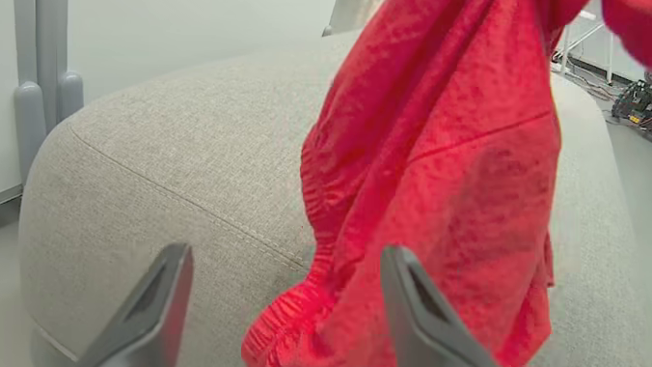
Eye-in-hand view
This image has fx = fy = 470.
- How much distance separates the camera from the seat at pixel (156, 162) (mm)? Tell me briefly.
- 364mm from the camera.
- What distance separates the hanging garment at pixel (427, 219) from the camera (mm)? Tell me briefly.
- I'd estimate 181mm.
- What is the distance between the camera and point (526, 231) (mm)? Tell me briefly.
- Maybe 186mm.
